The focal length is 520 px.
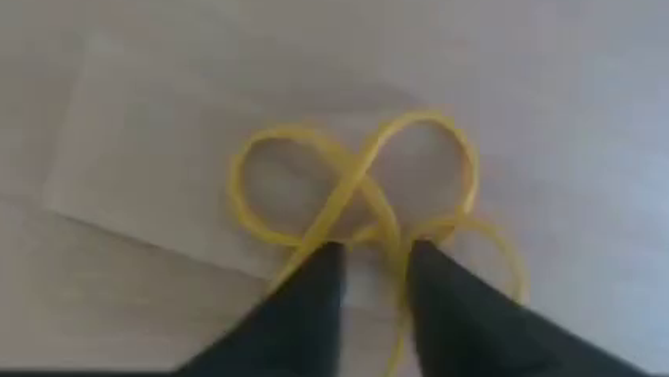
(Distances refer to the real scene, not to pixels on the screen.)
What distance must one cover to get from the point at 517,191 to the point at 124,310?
0.080 meters

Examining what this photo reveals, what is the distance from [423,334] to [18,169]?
0.080 m

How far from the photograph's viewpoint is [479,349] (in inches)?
2.73

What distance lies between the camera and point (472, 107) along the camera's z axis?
9.8 centimetres

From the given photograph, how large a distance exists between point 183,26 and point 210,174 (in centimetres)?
2.7

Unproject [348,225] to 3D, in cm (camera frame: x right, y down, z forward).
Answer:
(0.3, 0.7, 10.0)

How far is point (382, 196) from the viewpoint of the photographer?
0.100m

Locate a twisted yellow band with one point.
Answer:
[351, 186]

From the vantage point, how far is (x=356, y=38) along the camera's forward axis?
0.307 ft

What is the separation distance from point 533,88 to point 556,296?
4.3cm

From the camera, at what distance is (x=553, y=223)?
10.4cm

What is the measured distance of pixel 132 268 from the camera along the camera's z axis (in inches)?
3.87

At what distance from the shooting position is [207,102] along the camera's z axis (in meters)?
0.093

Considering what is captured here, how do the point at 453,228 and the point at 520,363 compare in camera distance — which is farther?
the point at 453,228

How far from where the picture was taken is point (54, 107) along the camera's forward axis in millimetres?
91

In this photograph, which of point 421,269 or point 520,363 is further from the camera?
point 421,269

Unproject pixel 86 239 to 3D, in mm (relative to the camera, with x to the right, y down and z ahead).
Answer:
(-47, 10, 97)

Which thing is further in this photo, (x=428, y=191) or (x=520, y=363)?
(x=428, y=191)
